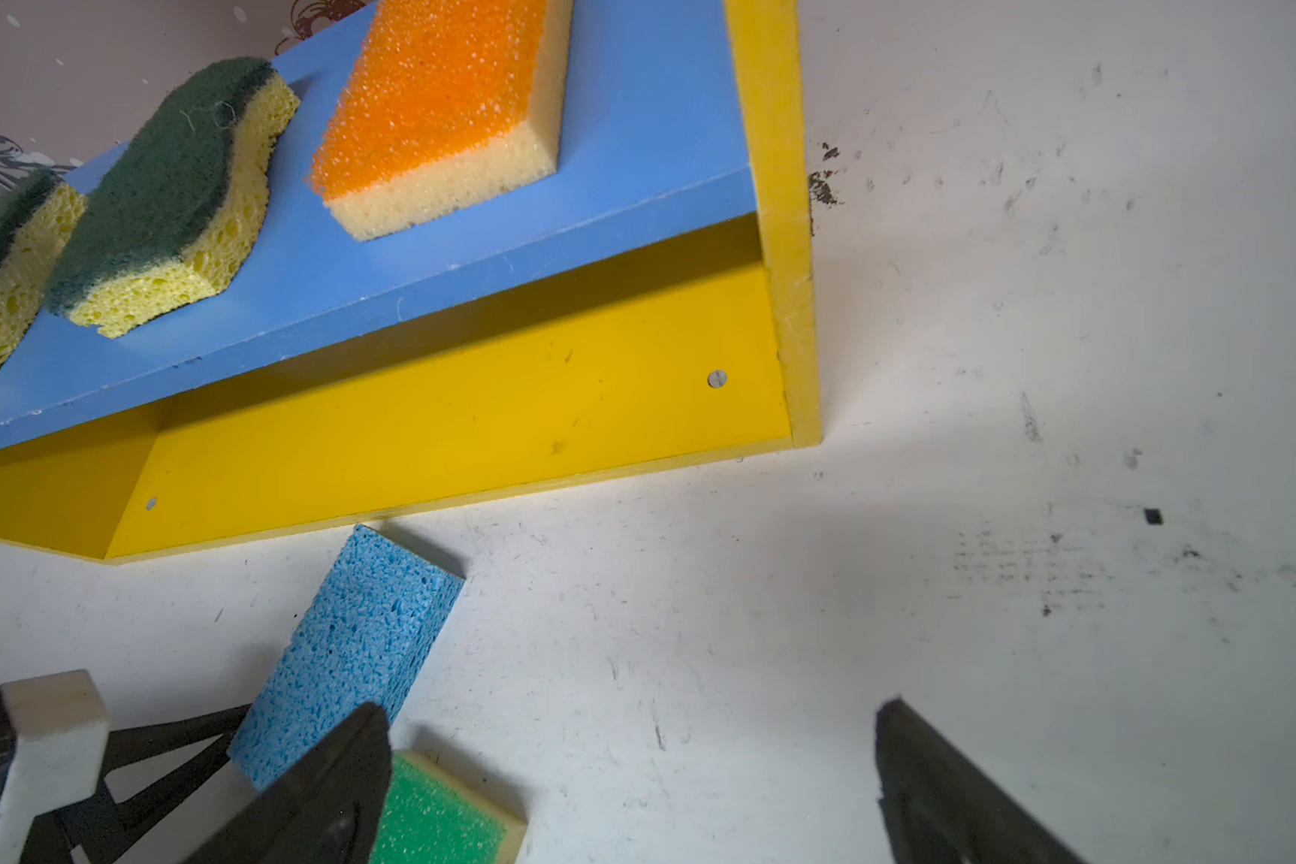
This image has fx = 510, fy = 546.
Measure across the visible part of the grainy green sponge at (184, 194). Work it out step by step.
Physical size: about 11.8 cm
Edges: (115, 336), (252, 57)
Size in pixels = sqrt((252 - 115)^2 + (336 - 57)^2) = 311 px
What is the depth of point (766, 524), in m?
0.23
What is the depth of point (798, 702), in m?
0.19
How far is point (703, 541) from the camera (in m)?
0.23
